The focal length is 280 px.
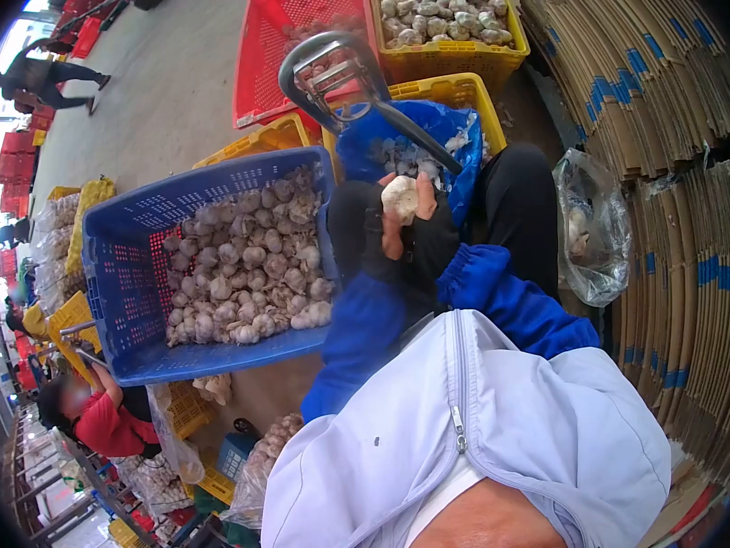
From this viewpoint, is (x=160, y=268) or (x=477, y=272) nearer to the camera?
(x=477, y=272)

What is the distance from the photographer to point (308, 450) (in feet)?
0.667

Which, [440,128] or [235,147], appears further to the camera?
[235,147]

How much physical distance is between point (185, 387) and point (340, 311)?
1.338 metres

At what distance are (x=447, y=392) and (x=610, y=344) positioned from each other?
0.830 metres

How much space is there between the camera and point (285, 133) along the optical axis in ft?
2.089

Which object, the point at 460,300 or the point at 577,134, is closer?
the point at 460,300

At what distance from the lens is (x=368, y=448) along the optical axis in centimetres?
20.4

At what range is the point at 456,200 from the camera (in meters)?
0.469

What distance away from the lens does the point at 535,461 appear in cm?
14.3

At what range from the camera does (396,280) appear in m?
0.352

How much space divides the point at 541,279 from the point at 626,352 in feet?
1.719

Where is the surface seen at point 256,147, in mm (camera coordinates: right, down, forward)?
(-292, -338, 657)

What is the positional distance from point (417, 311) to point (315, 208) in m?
0.343

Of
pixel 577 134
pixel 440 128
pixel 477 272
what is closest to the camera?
pixel 477 272

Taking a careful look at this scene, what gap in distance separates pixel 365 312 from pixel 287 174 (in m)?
0.391

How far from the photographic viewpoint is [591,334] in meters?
0.271

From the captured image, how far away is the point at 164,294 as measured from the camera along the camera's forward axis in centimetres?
67.7

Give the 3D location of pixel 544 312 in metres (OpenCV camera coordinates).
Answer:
(0.227, 0.048, 0.299)

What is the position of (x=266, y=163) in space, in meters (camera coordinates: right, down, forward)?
(-0.203, -0.226, 0.521)

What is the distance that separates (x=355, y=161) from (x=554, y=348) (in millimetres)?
444

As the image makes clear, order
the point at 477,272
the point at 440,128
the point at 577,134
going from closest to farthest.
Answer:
the point at 477,272 → the point at 440,128 → the point at 577,134

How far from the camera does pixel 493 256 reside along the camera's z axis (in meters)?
0.310
